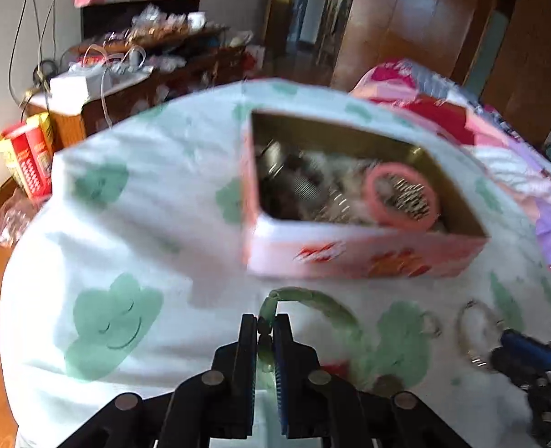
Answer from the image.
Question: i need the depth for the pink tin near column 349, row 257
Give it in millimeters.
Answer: 170

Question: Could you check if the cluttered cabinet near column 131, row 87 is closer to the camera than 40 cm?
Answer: No

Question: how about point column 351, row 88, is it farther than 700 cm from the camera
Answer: No

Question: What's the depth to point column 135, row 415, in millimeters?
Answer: 54

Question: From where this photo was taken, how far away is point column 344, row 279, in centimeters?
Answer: 18.5

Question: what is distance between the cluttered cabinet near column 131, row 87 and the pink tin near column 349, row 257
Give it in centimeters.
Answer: 115.1

